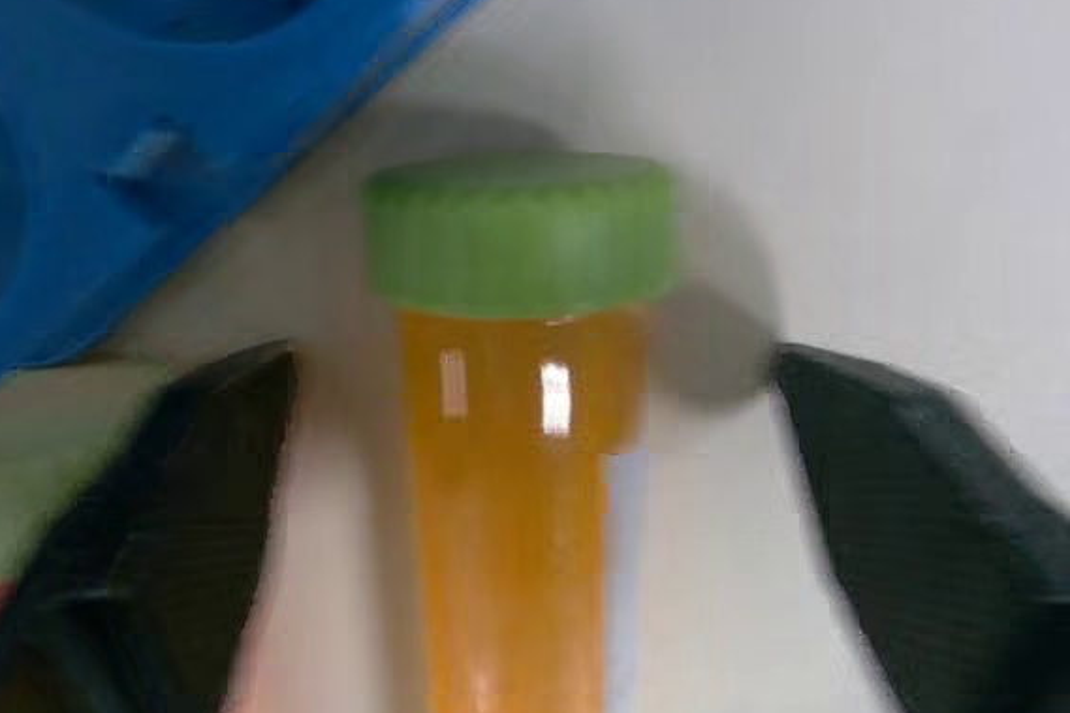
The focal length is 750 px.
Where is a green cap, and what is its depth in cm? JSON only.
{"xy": [503, 236], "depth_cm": 7.1}
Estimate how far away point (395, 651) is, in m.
0.11
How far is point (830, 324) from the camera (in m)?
0.10
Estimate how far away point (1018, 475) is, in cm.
6.5
